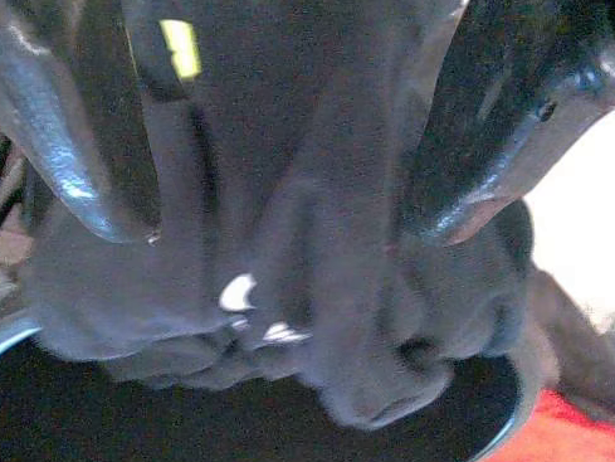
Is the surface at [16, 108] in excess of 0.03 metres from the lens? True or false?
True.
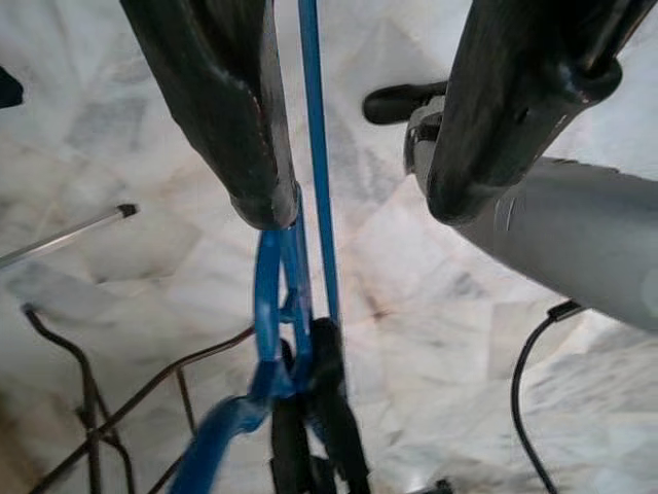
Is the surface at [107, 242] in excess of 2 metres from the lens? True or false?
False.
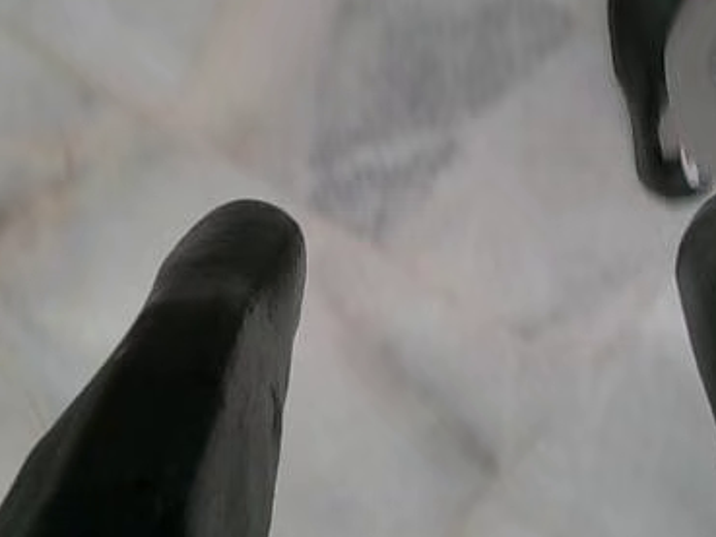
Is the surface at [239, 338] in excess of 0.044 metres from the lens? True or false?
True.
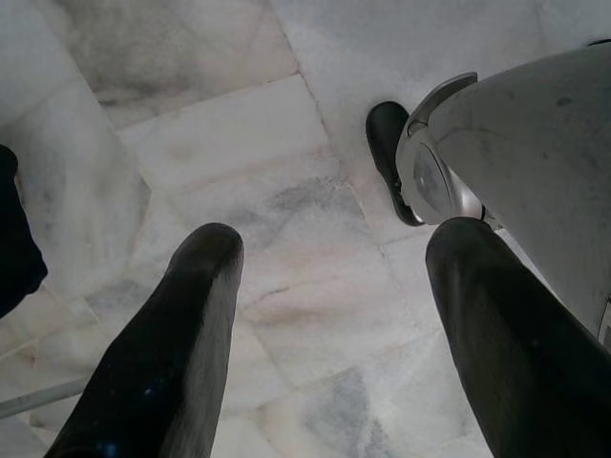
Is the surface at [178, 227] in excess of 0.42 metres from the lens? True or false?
True.
